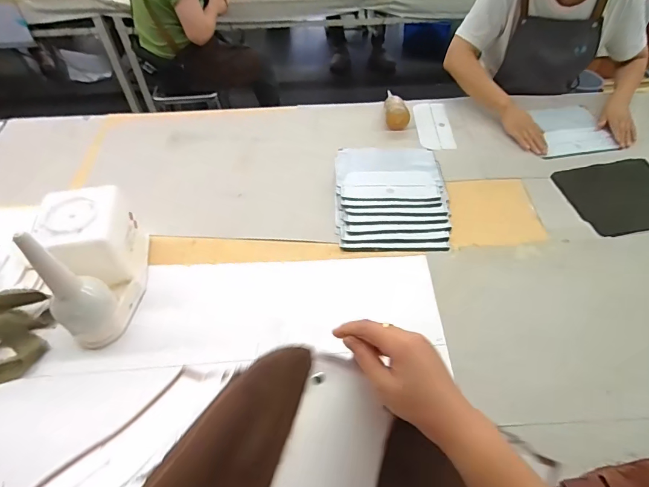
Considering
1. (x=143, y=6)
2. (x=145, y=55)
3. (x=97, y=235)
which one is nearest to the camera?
(x=97, y=235)

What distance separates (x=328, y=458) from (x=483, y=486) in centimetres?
12.9

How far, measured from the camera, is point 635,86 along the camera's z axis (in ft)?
3.617

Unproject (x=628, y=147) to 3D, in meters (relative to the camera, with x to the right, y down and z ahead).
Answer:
(0.850, -0.269, 1.073)

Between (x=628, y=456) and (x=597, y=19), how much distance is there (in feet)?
3.629

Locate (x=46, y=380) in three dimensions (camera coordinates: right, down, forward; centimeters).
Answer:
(-47.2, 23.5, 70.6)

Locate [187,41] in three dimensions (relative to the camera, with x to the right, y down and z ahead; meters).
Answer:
(-0.570, -0.845, 1.706)

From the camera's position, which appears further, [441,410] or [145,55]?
[145,55]

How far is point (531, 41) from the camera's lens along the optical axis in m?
1.146

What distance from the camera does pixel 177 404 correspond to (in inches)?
17.87

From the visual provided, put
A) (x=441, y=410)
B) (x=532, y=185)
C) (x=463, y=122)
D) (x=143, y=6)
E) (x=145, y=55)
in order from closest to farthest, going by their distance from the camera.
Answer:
1. (x=441, y=410)
2. (x=532, y=185)
3. (x=463, y=122)
4. (x=143, y=6)
5. (x=145, y=55)

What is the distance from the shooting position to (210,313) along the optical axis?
784 mm

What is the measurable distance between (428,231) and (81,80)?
2.369m

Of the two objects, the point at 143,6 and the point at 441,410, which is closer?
the point at 441,410

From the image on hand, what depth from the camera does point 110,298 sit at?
2.367 ft

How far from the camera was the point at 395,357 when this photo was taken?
324mm

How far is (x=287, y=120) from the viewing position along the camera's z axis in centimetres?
121.9

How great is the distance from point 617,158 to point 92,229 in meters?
1.241

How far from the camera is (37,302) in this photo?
773mm

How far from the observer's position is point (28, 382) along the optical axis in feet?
2.290

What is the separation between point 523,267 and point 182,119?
1.016m

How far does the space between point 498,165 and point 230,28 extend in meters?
1.730

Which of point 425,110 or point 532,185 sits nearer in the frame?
point 532,185
